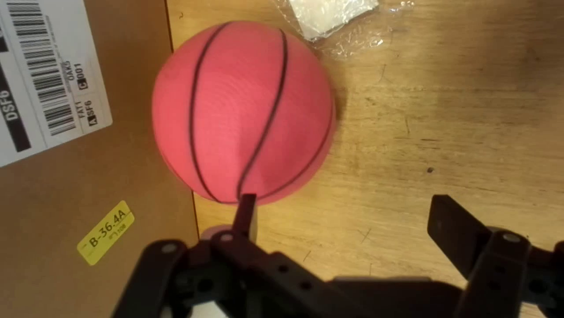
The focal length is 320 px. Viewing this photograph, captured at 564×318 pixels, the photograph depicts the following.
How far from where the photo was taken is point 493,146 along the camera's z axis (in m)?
0.22

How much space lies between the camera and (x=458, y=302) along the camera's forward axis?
0.08 meters

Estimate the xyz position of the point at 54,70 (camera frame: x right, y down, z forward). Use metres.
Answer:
(-0.136, -0.053, 0.192)

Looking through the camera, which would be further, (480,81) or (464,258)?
(480,81)

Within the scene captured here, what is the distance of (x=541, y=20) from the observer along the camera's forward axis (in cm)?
18.6

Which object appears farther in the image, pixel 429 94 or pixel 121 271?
pixel 121 271

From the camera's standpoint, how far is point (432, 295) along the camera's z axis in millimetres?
90

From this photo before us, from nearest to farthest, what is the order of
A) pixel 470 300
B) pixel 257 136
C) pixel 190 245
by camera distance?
pixel 470 300 → pixel 257 136 → pixel 190 245

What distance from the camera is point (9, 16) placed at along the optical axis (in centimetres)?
16.6

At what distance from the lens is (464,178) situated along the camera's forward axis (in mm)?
237

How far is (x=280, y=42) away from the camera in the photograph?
0.18m

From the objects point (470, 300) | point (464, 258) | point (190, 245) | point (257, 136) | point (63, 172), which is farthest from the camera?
point (190, 245)

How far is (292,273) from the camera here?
89 mm

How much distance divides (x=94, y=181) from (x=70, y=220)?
0.096ft

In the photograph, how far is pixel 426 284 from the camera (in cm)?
9.5

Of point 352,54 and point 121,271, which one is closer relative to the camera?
point 352,54

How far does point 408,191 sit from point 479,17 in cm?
12.8

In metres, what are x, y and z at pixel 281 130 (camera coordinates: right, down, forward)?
(-0.001, -0.016, 0.173)

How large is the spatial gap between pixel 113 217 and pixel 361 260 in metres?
0.22

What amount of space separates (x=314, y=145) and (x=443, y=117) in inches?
4.00

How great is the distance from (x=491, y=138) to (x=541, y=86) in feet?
0.13

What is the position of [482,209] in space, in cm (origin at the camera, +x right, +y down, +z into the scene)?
(14.8, 3.6, 24.0)

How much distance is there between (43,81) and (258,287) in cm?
18.3
